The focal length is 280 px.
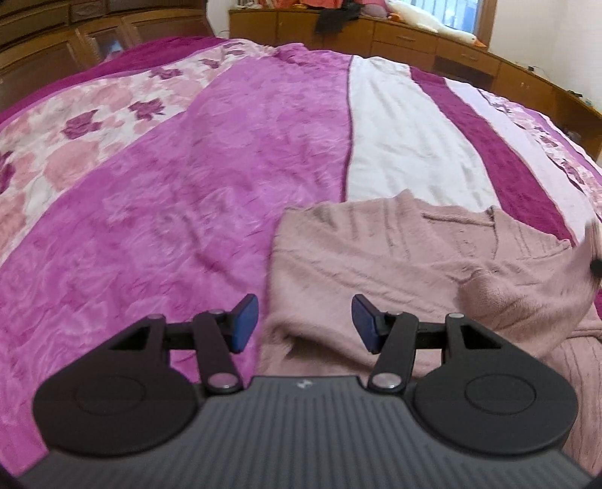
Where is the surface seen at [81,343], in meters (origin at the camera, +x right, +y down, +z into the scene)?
(-0.201, 0.100, 0.174)

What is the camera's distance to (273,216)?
33.8 cm

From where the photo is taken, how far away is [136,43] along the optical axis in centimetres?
78.7

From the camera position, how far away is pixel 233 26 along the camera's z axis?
1837 millimetres

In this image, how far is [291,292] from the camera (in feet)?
0.790

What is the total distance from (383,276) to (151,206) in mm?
291

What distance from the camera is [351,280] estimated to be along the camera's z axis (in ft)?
0.845

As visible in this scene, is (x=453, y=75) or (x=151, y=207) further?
(x=453, y=75)

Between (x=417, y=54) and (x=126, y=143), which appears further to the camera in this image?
(x=417, y=54)

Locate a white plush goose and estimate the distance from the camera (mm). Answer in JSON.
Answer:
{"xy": [424, 18], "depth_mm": 1733}

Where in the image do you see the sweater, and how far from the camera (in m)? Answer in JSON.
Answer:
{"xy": [395, 263], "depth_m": 0.283}

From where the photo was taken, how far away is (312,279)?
0.252 metres

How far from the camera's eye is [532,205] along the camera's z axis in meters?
0.409

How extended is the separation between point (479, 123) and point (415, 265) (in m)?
0.686

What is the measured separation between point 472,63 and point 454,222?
7.670 ft

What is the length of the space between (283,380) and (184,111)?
0.622 m

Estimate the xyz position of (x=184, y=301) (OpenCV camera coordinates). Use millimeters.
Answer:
(-107, 62, 226)

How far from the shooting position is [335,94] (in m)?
0.681

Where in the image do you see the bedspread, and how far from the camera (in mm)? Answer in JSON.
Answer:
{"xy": [169, 210], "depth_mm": 315}

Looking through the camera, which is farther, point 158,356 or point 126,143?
point 126,143
